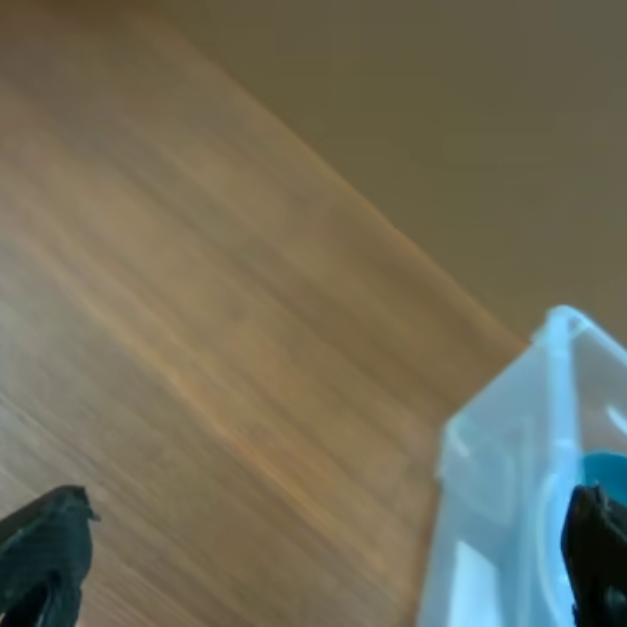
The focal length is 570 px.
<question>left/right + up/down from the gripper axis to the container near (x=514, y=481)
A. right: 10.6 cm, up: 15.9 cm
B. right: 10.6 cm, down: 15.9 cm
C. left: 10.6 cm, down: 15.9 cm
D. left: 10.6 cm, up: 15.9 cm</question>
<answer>B</answer>
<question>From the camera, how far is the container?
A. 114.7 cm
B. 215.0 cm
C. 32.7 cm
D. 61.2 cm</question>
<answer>C</answer>
